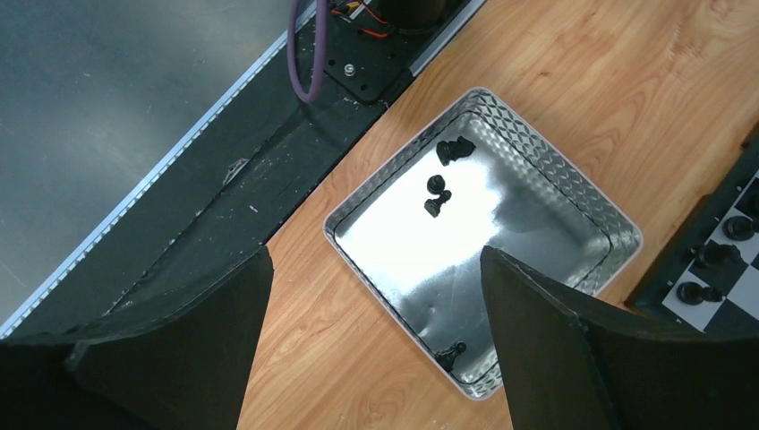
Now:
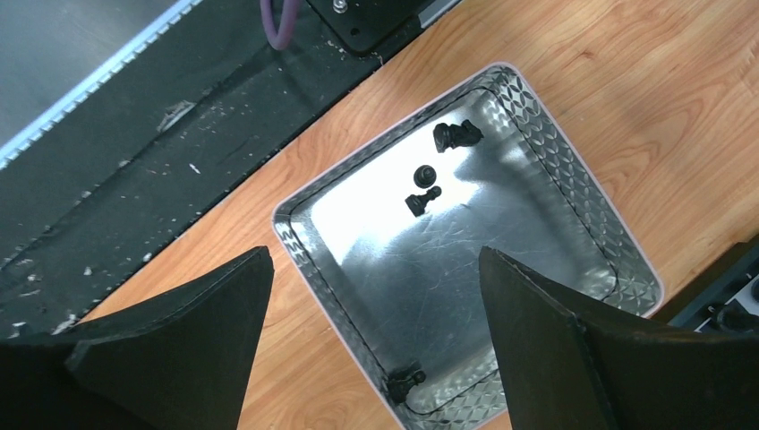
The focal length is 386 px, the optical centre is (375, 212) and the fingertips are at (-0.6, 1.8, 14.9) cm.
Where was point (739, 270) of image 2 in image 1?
[709, 215]
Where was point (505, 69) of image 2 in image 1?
[480, 92]
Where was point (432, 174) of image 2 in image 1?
[441, 180]
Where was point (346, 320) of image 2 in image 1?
[392, 311]
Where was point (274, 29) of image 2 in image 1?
[304, 91]
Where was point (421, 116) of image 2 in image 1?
[424, 138]
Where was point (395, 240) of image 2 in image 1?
[420, 239]
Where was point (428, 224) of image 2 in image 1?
[445, 221]
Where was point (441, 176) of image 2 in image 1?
[448, 181]
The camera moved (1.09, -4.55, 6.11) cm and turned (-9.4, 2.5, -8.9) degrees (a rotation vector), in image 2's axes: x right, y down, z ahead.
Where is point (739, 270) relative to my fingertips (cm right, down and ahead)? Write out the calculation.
Same point in image 1: (709, 215)
Lens distortion: small
Without the rotation = (709, 215) rotated by (9.4, -2.5, 8.9) degrees = (682, 201)
Disparity in y = 201 - 270 = -69 px
Pixels from centre = 201 - 212 = -11 px
Depth = (focal length × move down - pixels from centre × move ahead) / disparity = (386 × (-4.55) - (-11) × 6.11) / (-69) = (-1756.3 - (-67.21)) / (-69) = -1689.09 / (-69) = 24.5 cm
Right of the camera ≈ 23.4 cm
Down from the camera ≈ 3.7 cm
Offset = (right, down, depth) - fingertips = (23.4, 3.7, 24.5) - (-0.6, 1.8, 14.9) = (24.0, 1.9, 9.6) cm
Would the fingertips close on that exact spot? no
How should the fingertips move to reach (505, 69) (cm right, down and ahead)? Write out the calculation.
Same point in image 1: (480, 92)
Lens distortion: small
Without the rotation = (480, 92) rotated by (9.4, -2.5, 8.9) degrees = (491, 38)
Disparity in y = 38 - 69 = -31 px
Pixels from centre = 38 - 212 = -174 px
Depth = (focal length × move down - pixels from centre × move ahead) / disparity = (386 × (-4.55) - (-174) × 6.11) / (-31) = (-1756.3 - (-1063.14)) / (-31) = -693.16 / (-31) = 22.4 cm
Right of the camera ≈ 7.6 cm
Down from the camera ≈ -8.4 cm
Offset = (right, down, depth) - fingertips = (7.6, -8.4, 22.4) - (-0.6, 1.8, 14.9) = (8.2, -10.2, 7.5) cm
Would the fingertips close on that exact spot? no
